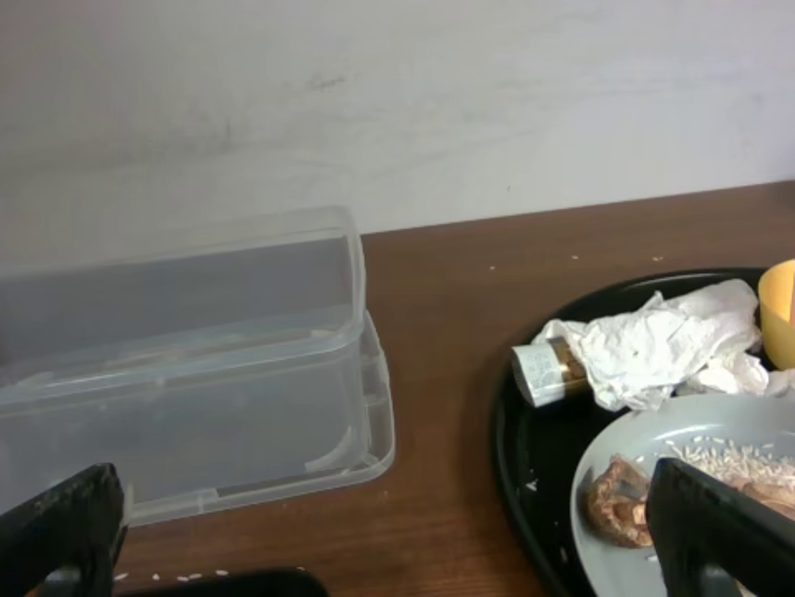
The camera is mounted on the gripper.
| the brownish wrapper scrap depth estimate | 33.2 cm. |
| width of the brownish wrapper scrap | 3.7 cm. |
